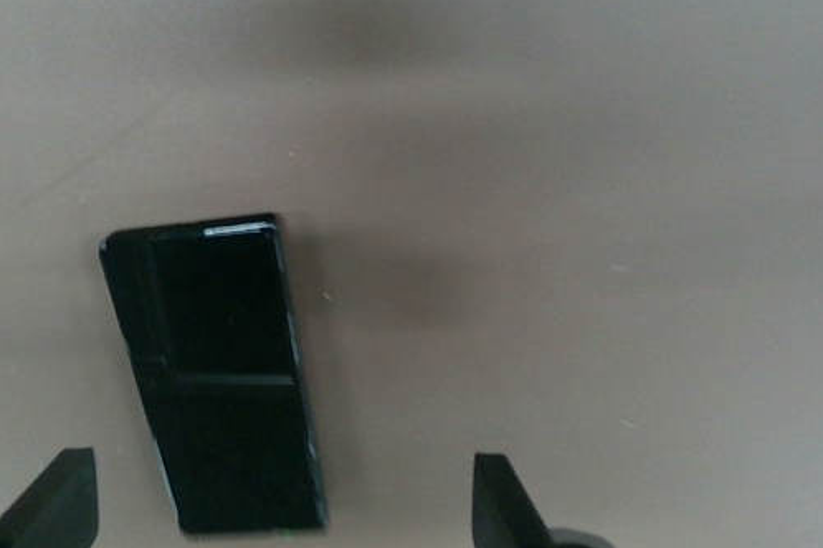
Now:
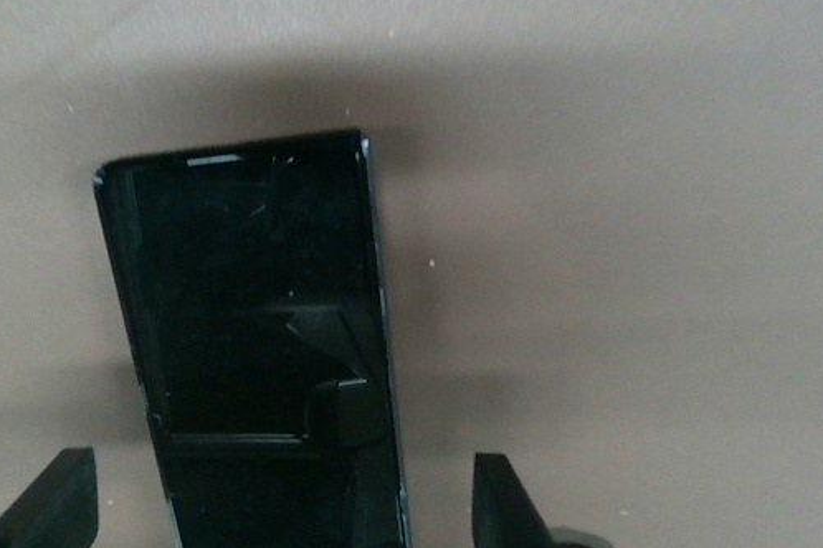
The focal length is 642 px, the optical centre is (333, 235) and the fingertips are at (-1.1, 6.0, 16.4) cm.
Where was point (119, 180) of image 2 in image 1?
[117, 251]
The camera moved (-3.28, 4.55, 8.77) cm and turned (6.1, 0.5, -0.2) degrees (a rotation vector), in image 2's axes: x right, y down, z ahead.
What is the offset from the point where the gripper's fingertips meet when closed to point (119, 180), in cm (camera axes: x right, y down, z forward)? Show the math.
In image 1: (117, 251)
Lens distortion: small
Without the rotation = (117, 251) rotated by (-6.1, -0.5, 0.2) degrees = (109, 319)
Shift in y = 319 − 180 = 139 px
Pixels from centre = 319 − 235 = 84 px
Depth = (focal length × move down − pixels from centre × move ahead) ÷ shift = (642 × 4.55 − 84 × 8.77) ÷ 139 = (2921.1 − 736.68) ÷ 139 = 2184.42 ÷ 139 = 15.7 cm
Right of the camera = (x − centre x) × depth ÷ focal length = (119 − 333) × 15.7 ÷ 642 = -5.2 cm
Down from the camera = (y − centre y) × depth ÷ focal length = (180 − 235) × 15.7 ÷ 642 = -1.3 cm
Offset = (right, down, depth) − fingertips = (-5.2, -1.3, 15.7) − (-1.1, 6.0, 16.4) = (-4.1, -7.3, -0.7) cm
Would the fingertips close on that exact spot? no
